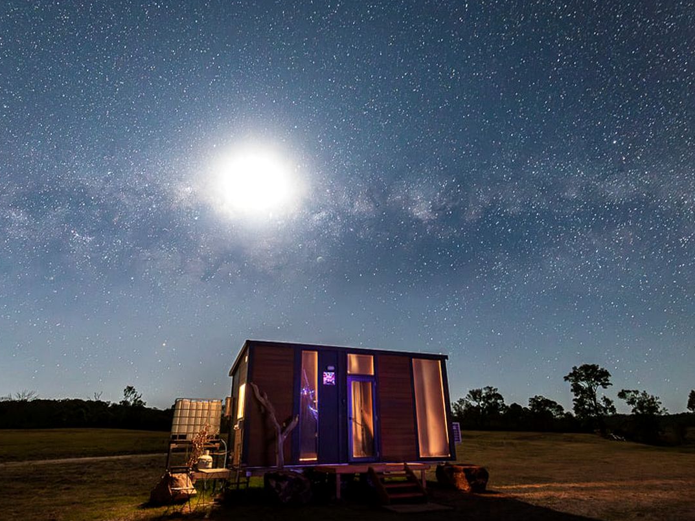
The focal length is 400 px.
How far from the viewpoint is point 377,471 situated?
41.5 ft

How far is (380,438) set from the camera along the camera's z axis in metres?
13.3

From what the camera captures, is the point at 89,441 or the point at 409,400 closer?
the point at 409,400

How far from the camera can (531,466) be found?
2265 centimetres

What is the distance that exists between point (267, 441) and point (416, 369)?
5892mm

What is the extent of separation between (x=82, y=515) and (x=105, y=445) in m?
28.7

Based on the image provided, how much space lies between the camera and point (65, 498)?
12.3m

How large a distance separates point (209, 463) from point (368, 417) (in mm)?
6895

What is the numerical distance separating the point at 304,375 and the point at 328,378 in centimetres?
81

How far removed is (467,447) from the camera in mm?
35844

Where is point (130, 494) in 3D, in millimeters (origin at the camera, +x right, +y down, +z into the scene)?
(-7122, 7719, 12938)

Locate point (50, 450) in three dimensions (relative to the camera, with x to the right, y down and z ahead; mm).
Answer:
(-21745, 13966, 28973)

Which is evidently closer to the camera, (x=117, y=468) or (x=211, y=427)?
(x=211, y=427)

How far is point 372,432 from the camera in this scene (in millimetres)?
14612

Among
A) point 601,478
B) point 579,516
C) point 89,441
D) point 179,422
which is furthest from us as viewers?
point 89,441

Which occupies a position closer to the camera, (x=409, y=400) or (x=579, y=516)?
(x=579, y=516)

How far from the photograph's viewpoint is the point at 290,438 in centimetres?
1216

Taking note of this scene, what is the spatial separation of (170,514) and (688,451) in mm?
48021

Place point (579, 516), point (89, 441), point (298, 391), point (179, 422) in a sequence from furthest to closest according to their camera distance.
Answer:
point (89, 441) → point (179, 422) → point (298, 391) → point (579, 516)

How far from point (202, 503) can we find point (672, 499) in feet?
46.3

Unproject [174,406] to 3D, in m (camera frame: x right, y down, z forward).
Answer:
(-6.47, 5.48, 14.87)

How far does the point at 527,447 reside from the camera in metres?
36.8

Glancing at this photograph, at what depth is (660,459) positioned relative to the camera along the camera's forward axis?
90.8ft
